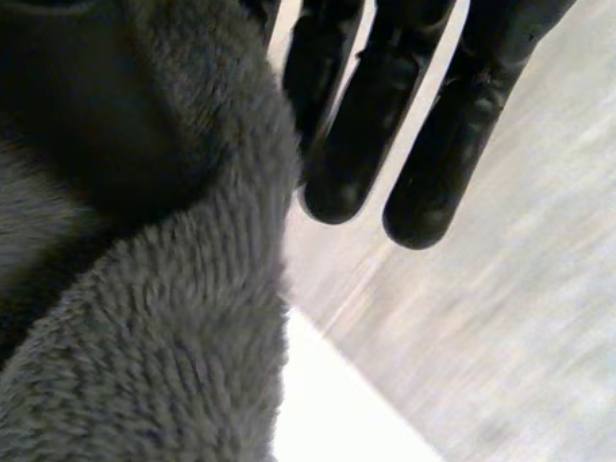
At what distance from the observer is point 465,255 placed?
57.5 centimetres

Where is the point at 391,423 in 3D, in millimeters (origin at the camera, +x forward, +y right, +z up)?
(588, 89, -210)

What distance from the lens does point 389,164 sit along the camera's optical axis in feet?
2.041

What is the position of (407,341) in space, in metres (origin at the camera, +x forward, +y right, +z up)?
(0.606, 0.109, -0.123)

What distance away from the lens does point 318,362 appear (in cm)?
61.1

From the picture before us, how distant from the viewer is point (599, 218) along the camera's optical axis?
1.680 feet

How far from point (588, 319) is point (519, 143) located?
0.587 ft

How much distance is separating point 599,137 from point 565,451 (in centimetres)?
29.5

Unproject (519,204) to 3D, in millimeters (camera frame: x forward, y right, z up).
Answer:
(549, 208, 26)

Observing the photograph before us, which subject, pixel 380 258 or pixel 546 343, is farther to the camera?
pixel 380 258

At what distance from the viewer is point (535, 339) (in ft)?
1.763

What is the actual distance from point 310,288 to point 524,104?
0.316 m

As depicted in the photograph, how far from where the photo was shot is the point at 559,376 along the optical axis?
52.5 centimetres

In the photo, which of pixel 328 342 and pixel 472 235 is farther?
pixel 328 342

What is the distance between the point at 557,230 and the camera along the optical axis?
530mm

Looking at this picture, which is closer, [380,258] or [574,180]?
[574,180]

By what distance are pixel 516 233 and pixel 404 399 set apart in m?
0.218

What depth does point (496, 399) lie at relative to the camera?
0.555 metres

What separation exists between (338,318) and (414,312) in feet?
0.314

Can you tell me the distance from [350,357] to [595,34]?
416mm

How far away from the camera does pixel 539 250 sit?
53.7cm
